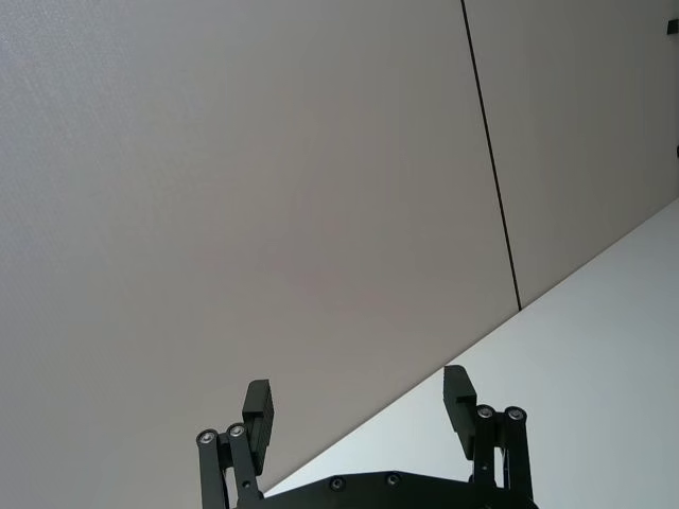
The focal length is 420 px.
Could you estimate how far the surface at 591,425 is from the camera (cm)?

Approximately 32.1 cm

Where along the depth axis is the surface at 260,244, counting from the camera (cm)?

Approximately 33.0 cm

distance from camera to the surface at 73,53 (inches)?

Approximately 10.1 in

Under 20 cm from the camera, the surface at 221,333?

No

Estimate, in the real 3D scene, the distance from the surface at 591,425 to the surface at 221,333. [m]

Approximately 0.296 m

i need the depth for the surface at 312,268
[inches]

Approximately 14.0 in

